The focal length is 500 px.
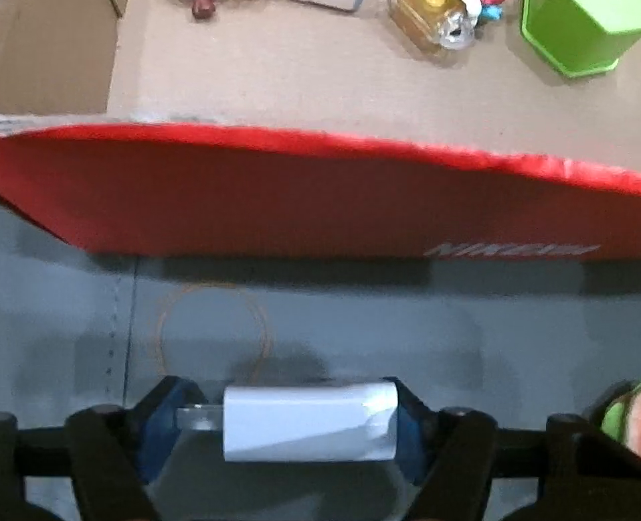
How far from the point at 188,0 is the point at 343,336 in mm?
159

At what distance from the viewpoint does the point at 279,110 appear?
199 mm

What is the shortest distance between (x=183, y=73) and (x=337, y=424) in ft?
0.503

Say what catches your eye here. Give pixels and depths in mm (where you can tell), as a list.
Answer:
- charger [310,423]: 130 mm
- thin rubber band [213,331]
- red box [356,197]

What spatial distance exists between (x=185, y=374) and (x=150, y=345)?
0.016 meters

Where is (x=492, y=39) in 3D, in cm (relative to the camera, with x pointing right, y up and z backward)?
(8.2, 10.3, -21.2)

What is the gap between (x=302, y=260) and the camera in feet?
0.604

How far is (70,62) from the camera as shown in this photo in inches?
5.73

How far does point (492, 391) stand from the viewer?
17.8 centimetres

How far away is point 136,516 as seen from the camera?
62mm

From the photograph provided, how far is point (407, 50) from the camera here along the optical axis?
20.9 cm

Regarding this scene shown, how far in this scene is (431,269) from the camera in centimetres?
18.8

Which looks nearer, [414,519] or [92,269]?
[414,519]

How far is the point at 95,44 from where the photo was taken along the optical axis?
16.6 centimetres

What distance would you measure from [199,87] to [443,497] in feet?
0.594

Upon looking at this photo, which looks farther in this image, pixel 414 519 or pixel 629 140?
pixel 629 140

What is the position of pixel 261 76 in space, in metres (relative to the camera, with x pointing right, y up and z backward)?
(-0.023, 0.077, -0.202)
